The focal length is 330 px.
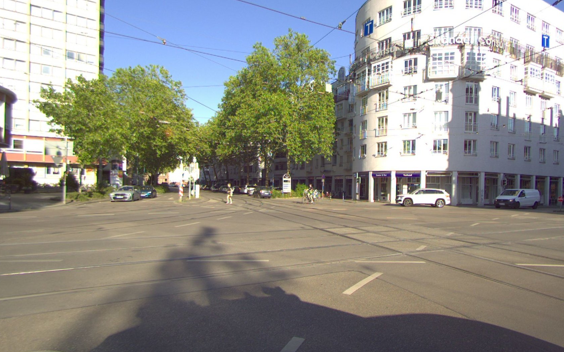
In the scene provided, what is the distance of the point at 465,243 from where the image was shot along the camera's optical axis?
856 centimetres

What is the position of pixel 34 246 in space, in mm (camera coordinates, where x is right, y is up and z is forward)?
(-5349, -1472, 7258)

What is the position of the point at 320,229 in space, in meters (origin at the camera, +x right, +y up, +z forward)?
(1.25, -1.67, 10.62)

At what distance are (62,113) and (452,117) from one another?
34888mm

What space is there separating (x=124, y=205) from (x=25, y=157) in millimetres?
43614

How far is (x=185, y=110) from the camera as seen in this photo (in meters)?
46.3

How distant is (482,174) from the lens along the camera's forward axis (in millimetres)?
33380

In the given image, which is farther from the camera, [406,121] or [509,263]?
[406,121]

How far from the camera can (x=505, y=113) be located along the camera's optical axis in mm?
35177

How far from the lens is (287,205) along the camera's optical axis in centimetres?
2149

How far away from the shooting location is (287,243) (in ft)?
26.5

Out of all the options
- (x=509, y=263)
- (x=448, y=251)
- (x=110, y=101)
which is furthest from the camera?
(x=110, y=101)

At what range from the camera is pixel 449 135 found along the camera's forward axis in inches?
1304

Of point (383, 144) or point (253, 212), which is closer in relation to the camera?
point (253, 212)

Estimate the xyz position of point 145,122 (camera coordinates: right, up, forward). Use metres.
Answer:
(-19.33, 7.25, 47.49)

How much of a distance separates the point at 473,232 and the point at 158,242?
9.61 m

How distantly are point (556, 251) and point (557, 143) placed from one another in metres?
43.6

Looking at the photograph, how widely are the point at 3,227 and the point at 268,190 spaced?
35.0 meters

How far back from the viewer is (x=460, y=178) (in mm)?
36817

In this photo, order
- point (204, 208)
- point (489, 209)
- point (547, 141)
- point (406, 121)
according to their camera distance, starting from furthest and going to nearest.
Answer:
point (547, 141), point (406, 121), point (489, 209), point (204, 208)

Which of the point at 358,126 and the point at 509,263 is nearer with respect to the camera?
the point at 509,263

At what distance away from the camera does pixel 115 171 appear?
1610 inches

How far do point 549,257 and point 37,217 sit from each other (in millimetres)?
16121
